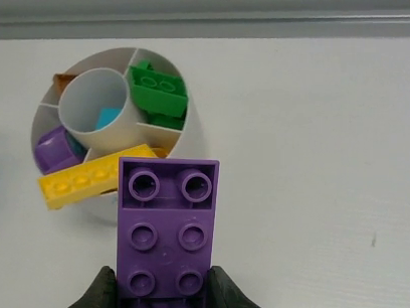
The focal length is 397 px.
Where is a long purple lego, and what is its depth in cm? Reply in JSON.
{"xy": [167, 228], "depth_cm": 13.2}
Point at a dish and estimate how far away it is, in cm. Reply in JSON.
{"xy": [35, 132], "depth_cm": 36.2}
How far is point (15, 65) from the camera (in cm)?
53.5
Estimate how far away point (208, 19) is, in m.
0.495
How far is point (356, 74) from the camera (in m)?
0.389
